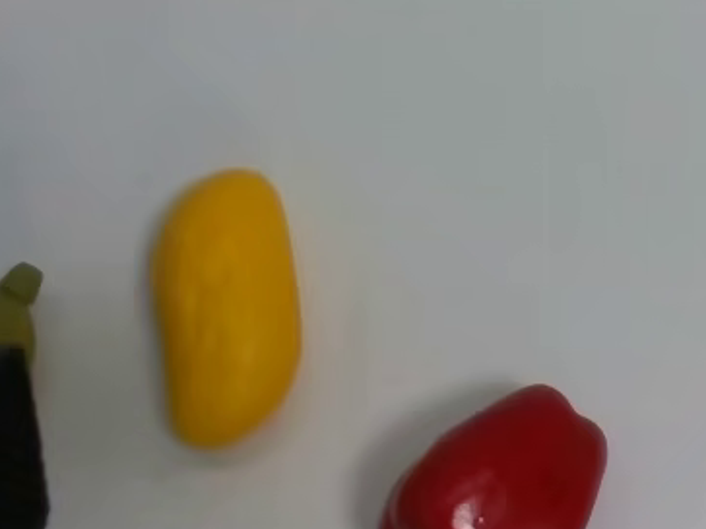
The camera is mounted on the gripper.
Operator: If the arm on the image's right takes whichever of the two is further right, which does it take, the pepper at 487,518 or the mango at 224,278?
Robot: the pepper
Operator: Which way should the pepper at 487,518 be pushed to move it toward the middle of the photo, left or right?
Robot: left
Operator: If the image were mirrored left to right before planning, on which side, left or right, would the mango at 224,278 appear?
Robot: right
